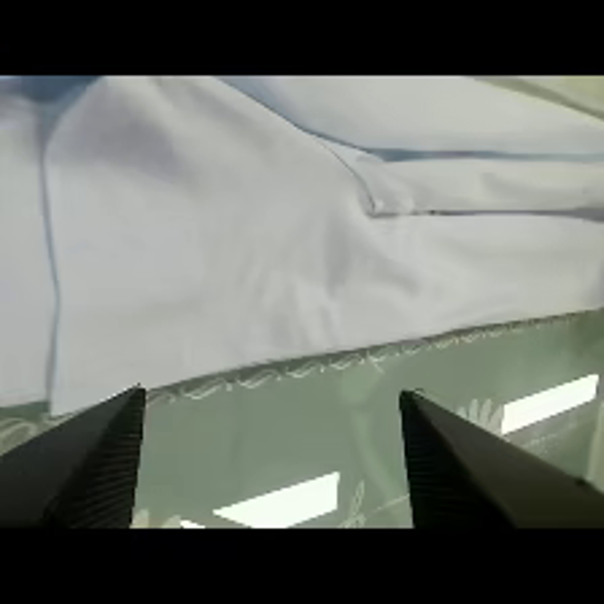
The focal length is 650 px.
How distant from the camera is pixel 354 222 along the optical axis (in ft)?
1.254

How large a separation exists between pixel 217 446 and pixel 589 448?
1.534ft

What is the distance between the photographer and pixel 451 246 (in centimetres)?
44.4

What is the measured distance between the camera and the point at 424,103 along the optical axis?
1.303 ft

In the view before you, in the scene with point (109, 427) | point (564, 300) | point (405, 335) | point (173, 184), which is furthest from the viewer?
point (564, 300)

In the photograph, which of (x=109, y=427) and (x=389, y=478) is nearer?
(x=109, y=427)

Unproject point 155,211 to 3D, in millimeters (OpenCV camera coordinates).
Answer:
(-58, -47, 299)

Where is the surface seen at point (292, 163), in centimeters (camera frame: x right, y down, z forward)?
(0.6, -8.0, 34.5)

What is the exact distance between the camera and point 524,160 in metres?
0.479

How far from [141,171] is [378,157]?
0.155 metres

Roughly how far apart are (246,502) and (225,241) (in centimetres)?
14.9

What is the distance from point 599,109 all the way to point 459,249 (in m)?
0.193

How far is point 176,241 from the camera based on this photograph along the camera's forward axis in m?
0.309

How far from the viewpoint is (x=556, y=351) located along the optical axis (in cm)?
57.5

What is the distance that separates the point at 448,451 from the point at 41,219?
0.217 meters

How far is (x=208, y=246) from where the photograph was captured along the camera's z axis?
321mm

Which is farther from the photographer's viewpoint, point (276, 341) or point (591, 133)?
point (591, 133)

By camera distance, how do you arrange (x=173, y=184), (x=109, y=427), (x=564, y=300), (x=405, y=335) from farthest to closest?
(x=564, y=300) > (x=405, y=335) > (x=173, y=184) > (x=109, y=427)

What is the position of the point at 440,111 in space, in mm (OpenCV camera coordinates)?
(100, -126, 408)

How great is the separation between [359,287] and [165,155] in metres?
0.152

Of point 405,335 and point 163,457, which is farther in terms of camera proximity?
point 405,335

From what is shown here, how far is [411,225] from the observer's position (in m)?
0.414

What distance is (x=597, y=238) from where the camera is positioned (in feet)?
1.874
